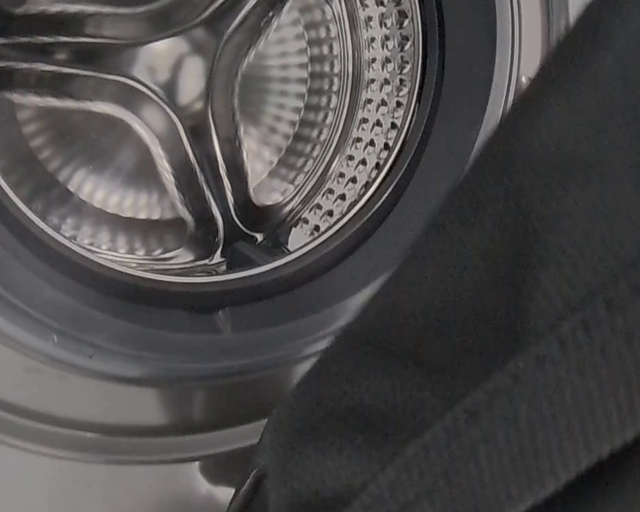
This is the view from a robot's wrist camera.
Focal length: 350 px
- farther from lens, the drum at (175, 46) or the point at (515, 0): drum at (175, 46)
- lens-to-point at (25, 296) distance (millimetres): 115
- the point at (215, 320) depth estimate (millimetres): 202
